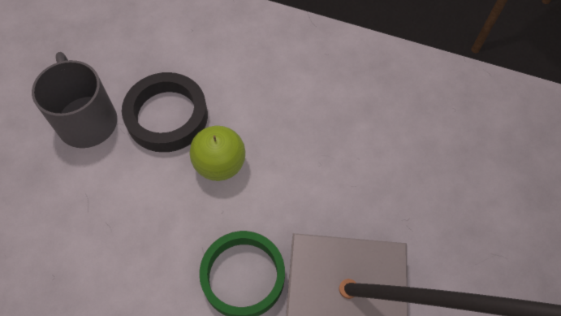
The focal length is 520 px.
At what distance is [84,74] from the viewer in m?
0.64

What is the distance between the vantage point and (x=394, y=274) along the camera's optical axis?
1.783 ft

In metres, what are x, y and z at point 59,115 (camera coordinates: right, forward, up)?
(-0.248, 0.585, 0.047)

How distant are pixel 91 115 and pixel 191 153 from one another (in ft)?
0.41

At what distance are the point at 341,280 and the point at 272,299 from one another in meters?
0.08

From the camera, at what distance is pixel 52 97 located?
0.64 meters

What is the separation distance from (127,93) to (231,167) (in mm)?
179

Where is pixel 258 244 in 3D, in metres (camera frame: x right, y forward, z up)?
(-0.025, 0.585, -0.099)

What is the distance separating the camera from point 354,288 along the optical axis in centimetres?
51.4

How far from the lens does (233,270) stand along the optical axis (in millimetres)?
583

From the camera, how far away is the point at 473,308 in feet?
1.29

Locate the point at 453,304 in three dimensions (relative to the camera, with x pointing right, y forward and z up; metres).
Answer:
(0.137, 0.407, -0.115)

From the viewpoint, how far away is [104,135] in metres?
0.65

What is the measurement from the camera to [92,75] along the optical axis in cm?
62.7

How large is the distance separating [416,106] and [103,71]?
423mm

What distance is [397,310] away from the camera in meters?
0.53
